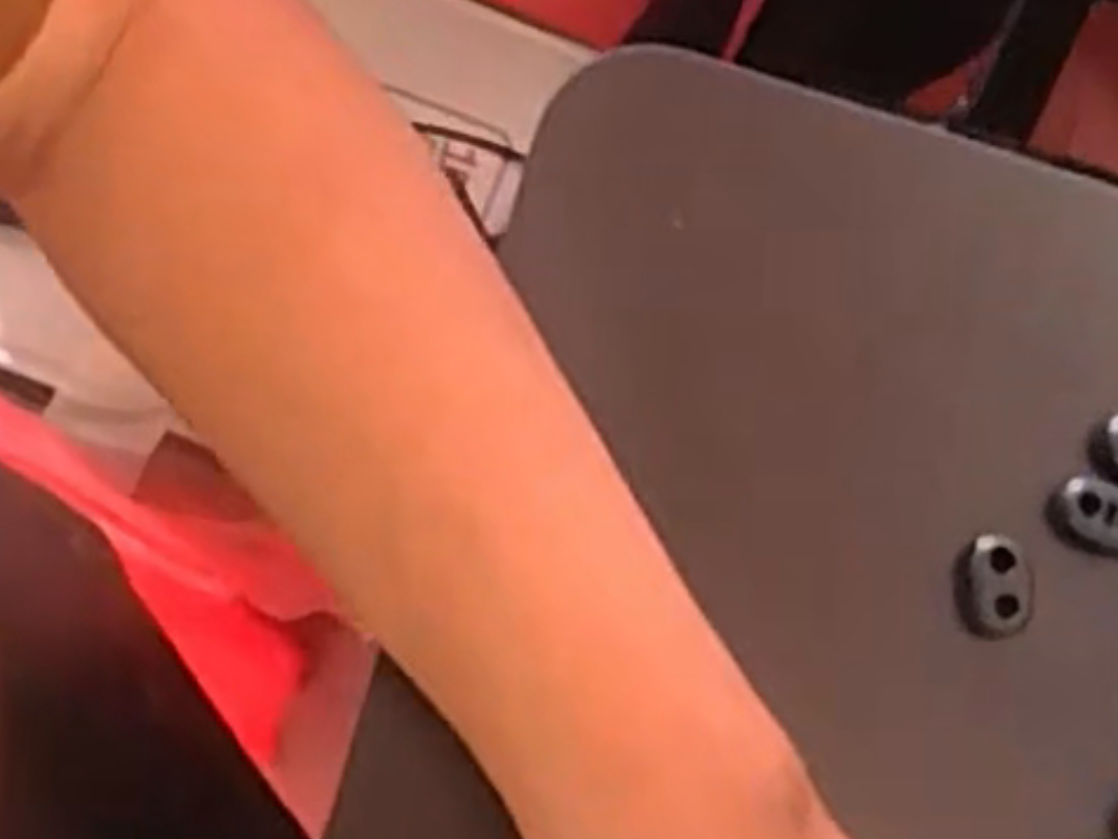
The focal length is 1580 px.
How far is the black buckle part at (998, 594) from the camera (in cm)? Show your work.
Opposite edges: (994, 533), (995, 641)
True size ≈ 2.4 cm
Size in pixels = √((995 - 994)² + (641 - 533)²) = 108 px
Depth = focal length × true size / size in pixels = 1580 × 2.4 / 108 = 35.1 cm
